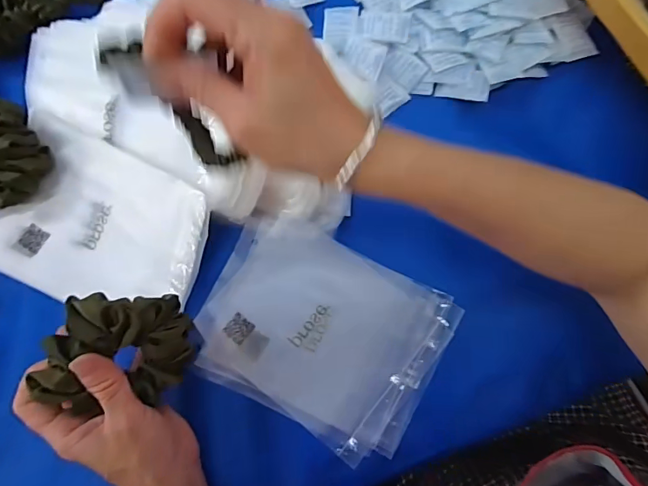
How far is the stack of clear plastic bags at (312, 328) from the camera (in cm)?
35.0
